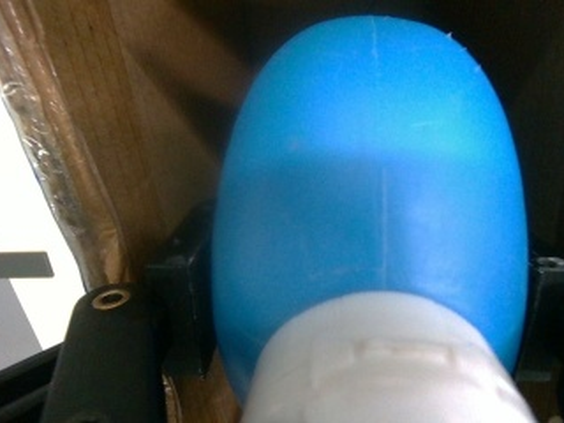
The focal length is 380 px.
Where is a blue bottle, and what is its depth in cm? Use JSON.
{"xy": [371, 203], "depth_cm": 6.6}
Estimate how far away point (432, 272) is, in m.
0.066
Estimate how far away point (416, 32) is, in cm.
7.6
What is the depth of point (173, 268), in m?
0.076
